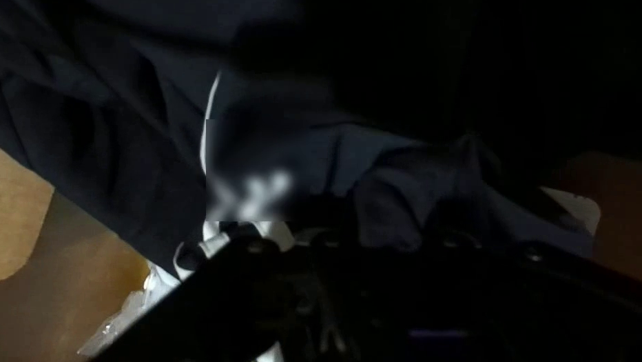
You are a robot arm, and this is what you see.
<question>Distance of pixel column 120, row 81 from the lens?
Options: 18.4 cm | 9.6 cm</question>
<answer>18.4 cm</answer>
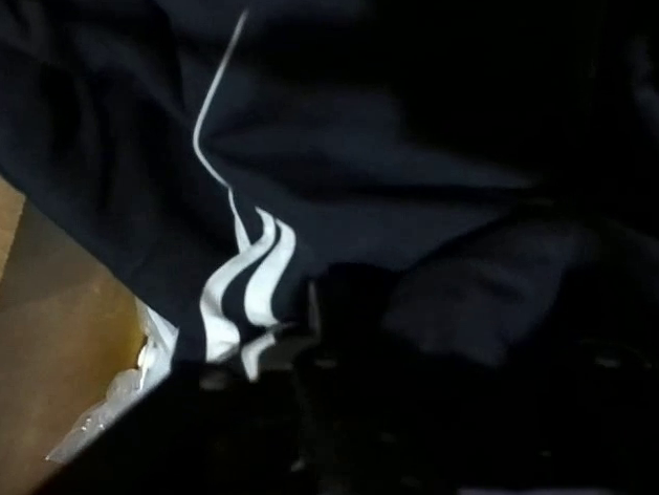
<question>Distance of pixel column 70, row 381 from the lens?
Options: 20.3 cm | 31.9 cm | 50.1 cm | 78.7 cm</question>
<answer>31.9 cm</answer>
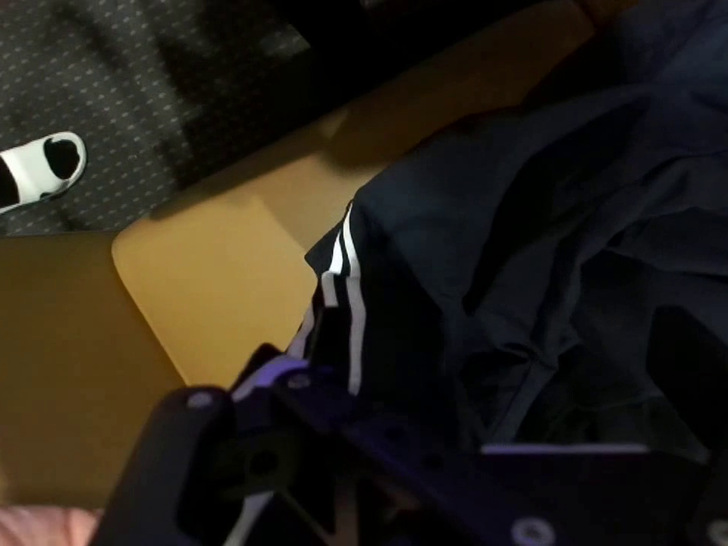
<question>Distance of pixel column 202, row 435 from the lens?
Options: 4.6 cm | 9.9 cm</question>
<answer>9.9 cm</answer>
